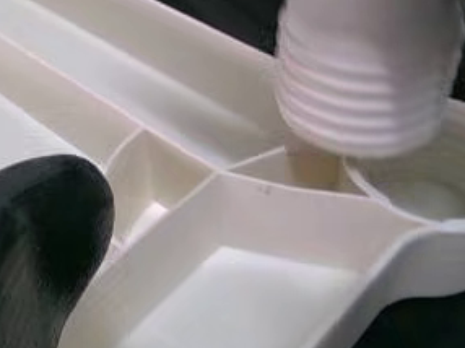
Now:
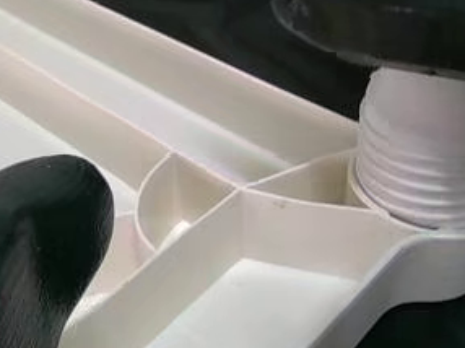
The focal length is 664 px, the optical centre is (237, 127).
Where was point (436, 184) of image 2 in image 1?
moved
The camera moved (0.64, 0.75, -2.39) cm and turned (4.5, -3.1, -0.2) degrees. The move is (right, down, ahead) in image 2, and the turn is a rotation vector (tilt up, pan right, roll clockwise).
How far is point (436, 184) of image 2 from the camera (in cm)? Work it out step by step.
Same point in image 1: it moved, so can't triangulate
Depth by eye ≈ 20.0 cm
